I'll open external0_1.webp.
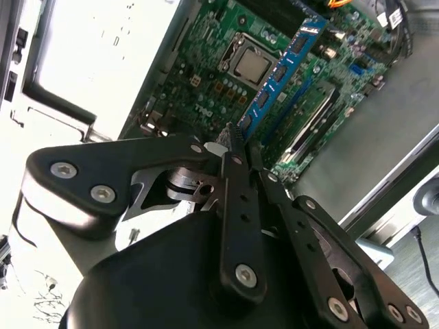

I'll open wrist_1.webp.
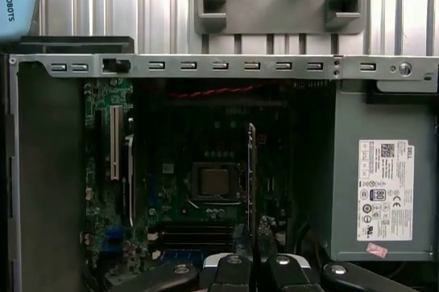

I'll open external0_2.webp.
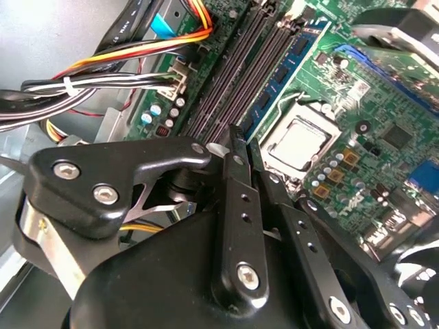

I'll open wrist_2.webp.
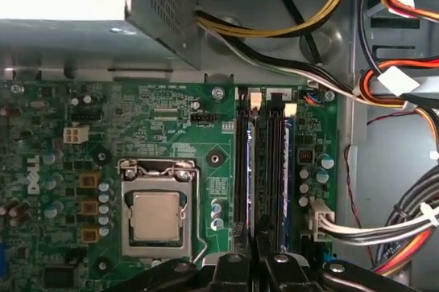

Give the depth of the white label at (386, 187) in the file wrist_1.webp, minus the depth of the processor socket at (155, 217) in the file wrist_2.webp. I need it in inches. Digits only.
1.3
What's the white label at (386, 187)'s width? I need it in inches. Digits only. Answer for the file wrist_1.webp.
1.7
